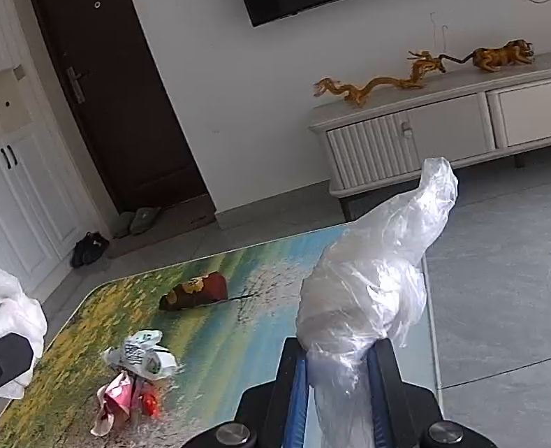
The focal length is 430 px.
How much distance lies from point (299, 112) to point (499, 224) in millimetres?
929

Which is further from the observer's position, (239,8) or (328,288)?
(239,8)

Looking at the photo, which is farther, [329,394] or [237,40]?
[237,40]

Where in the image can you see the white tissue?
(4, 307)

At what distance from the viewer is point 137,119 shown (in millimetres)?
2559

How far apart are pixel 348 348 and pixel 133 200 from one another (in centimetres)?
293.5

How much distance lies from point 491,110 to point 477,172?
1.079ft

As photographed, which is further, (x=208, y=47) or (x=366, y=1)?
(x=208, y=47)

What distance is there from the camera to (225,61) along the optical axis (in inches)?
67.79

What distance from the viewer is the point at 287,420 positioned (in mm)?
81

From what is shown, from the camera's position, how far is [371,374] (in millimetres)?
96

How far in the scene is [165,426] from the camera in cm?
37.4

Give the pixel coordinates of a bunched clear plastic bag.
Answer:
(371, 286)

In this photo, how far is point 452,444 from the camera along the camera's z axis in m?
0.066

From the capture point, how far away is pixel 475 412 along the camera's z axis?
723 mm

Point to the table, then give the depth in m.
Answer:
(230,344), 0.454 m

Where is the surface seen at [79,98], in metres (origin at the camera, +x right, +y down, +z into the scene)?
(-1.334, -0.839, 2.589)

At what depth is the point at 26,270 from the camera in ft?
7.094

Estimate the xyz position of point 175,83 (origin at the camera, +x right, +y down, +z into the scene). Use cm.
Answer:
(-45.8, -62.3, 182.0)

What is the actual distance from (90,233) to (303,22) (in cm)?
197.0
